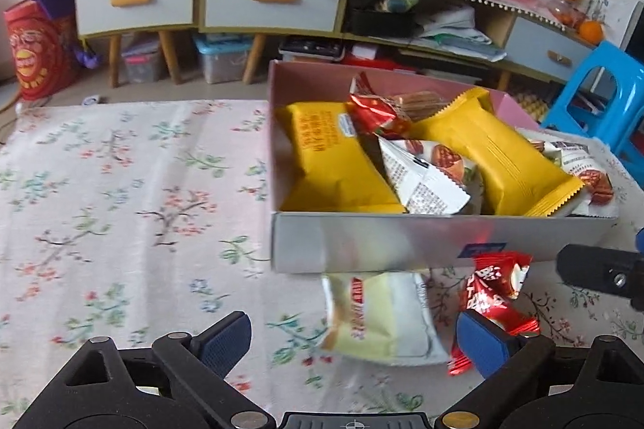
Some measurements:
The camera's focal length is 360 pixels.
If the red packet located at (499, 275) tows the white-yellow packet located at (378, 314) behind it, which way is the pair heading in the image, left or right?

right

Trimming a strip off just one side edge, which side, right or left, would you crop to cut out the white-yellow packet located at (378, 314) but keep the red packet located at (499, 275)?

left

